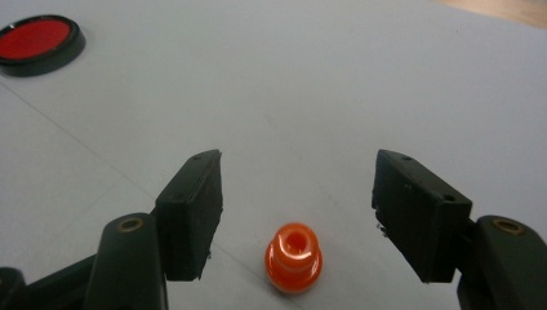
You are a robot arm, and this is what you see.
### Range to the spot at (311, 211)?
15.5 centimeters

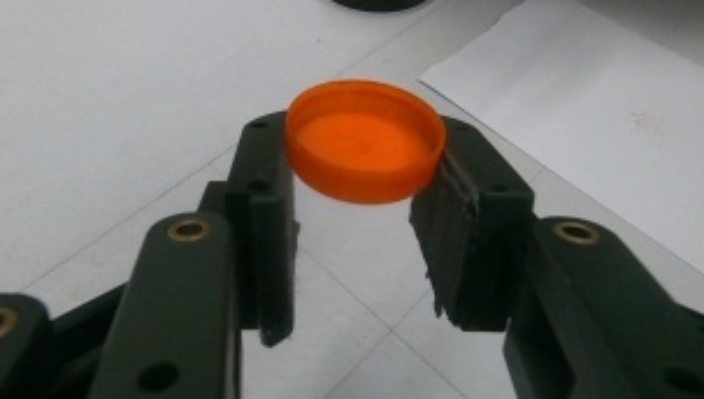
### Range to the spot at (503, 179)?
8.9 centimeters

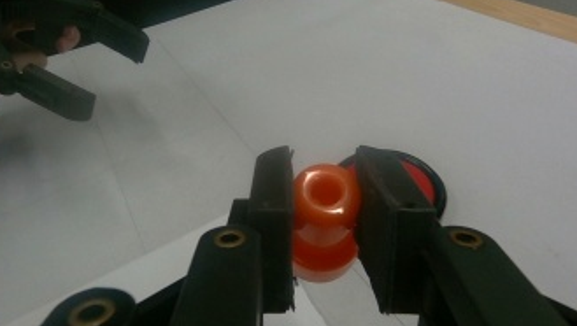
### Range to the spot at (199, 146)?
29.2 centimeters

